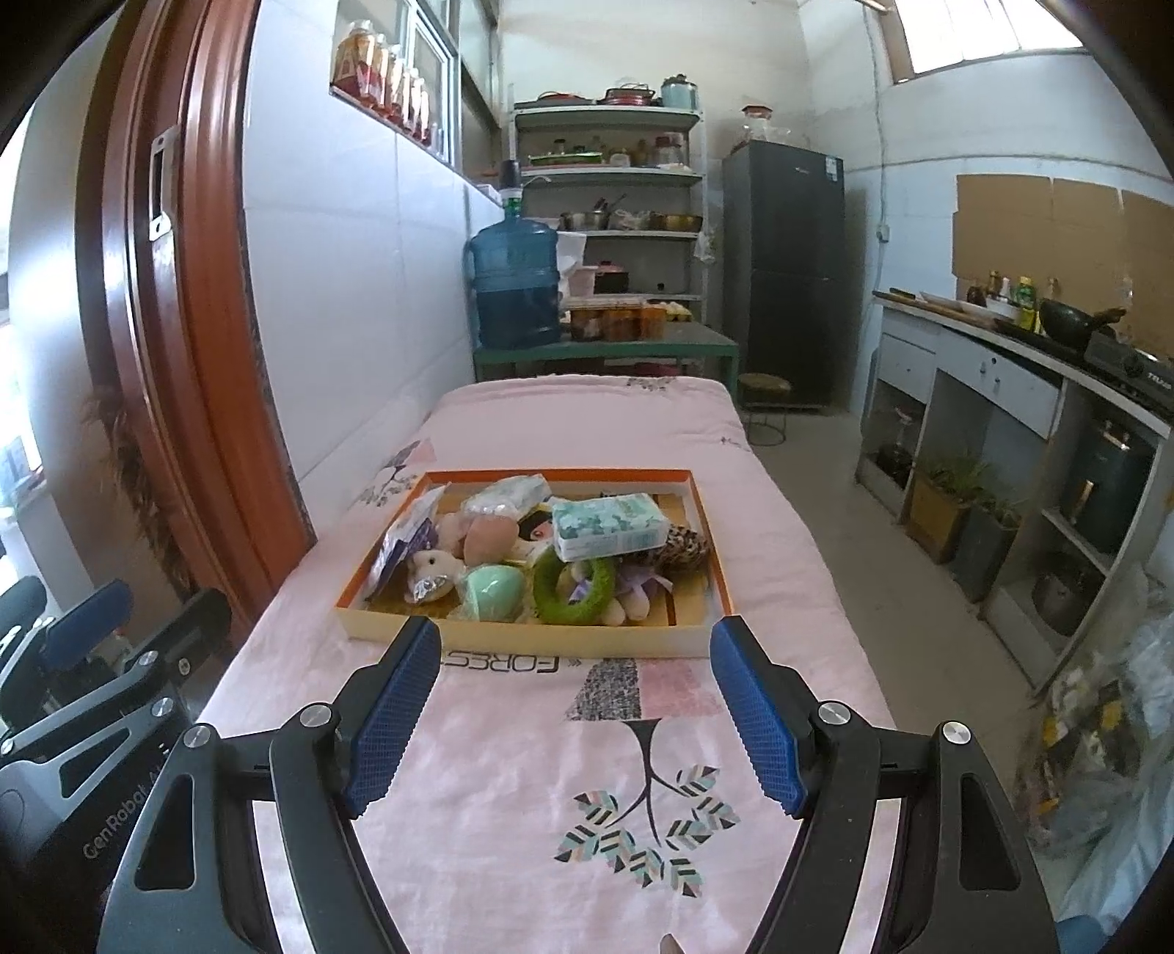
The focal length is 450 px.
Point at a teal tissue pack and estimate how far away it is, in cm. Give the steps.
Location: (610, 525)
Edge pixels: (553, 532), (670, 522)
Apparent size = sqrt((670 - 553)^2 + (532 - 522)^2) = 117 px
Physical size: about 8.1 cm
Depth = focal length * physical size / apparent size = 450 * 8.1 / 117 = 31.2 cm
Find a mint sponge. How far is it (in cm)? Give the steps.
Location: (494, 591)
Edge pixels: (458, 591), (524, 594)
Apparent size = sqrt((524 - 458)^2 + (594 - 591)^2) = 66 px
Physical size: about 5.0 cm
Depth = focal length * physical size / apparent size = 450 * 5.0 / 66 = 34.1 cm
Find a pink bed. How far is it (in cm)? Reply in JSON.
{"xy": [588, 749], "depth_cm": 24.6}
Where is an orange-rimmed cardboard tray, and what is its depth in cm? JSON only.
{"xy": [558, 641], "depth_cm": 30.0}
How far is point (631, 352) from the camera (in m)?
1.282
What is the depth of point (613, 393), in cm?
79.9
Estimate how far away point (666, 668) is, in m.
0.295
